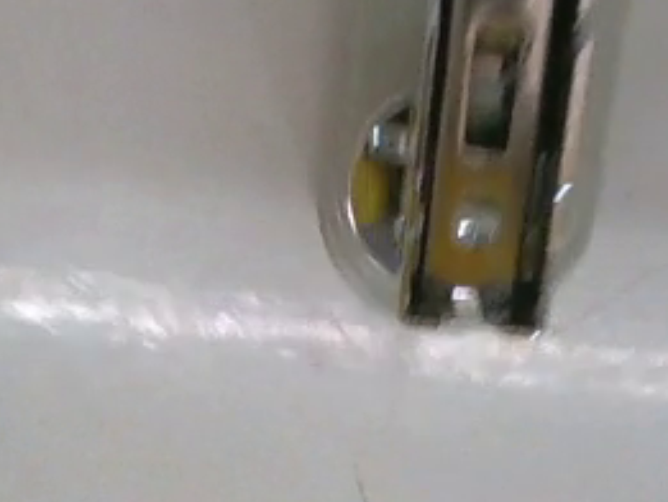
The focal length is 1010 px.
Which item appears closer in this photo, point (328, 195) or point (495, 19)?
point (495, 19)

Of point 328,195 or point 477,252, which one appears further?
point 328,195

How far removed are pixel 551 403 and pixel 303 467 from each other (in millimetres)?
39

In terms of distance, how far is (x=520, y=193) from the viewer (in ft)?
0.335

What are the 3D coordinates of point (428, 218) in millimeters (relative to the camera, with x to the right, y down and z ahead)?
(10, -3, 105)

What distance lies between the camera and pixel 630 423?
0.482 feet

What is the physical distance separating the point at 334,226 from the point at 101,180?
0.033 m

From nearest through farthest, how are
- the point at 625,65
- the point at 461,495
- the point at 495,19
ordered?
the point at 495,19, the point at 625,65, the point at 461,495

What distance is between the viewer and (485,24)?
0.322 ft

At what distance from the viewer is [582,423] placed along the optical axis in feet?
0.484

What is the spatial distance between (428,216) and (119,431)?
7.3 centimetres

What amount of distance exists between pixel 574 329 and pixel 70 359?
75mm

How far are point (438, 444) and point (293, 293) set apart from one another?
0.106 ft

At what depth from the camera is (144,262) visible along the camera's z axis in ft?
0.475

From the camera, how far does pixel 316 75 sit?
0.438ft

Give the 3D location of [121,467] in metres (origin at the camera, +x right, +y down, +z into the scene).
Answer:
(-0.033, 0.034, 0.157)

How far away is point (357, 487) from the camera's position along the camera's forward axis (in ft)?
0.508

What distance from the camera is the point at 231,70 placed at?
13.4 centimetres

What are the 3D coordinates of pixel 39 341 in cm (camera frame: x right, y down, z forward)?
(-4.4, 1.4, 15.1)

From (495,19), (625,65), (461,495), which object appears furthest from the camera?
(461,495)

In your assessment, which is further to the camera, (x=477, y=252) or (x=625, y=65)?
(x=625, y=65)

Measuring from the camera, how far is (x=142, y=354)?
150 millimetres

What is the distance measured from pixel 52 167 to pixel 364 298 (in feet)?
0.156
